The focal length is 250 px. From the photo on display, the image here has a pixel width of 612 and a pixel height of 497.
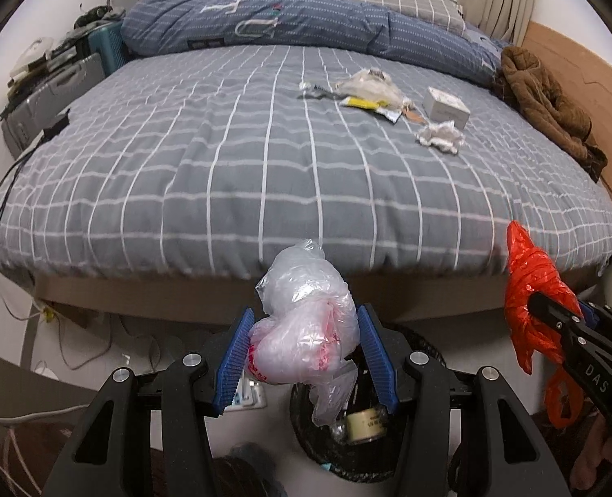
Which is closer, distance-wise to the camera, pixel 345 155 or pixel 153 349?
pixel 345 155

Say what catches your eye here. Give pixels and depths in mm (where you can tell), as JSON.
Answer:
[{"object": "crumpled clear plastic bag", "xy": [307, 331]}, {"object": "round black trash bin", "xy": [348, 446], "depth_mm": 390}]

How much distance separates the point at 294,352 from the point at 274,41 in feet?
3.21

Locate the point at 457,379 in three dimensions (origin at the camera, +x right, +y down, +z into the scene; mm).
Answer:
(51, 44, 65)

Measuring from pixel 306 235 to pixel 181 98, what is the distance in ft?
1.08

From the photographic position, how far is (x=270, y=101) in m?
0.30

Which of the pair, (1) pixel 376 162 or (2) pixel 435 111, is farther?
(2) pixel 435 111

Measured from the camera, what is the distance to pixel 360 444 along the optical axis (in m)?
0.39

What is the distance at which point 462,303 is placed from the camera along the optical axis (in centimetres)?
37.4

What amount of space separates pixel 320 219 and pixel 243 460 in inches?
22.12

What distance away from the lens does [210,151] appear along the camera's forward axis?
0.23 metres

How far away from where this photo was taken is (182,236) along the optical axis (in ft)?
0.66

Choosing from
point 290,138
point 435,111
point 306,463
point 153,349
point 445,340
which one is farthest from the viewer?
point 445,340

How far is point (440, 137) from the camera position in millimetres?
256

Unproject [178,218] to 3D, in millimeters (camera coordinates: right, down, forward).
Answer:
(-112, -27, 200)

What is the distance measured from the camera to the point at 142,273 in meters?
0.22

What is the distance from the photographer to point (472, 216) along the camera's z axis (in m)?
0.22

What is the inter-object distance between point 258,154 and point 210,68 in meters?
0.47
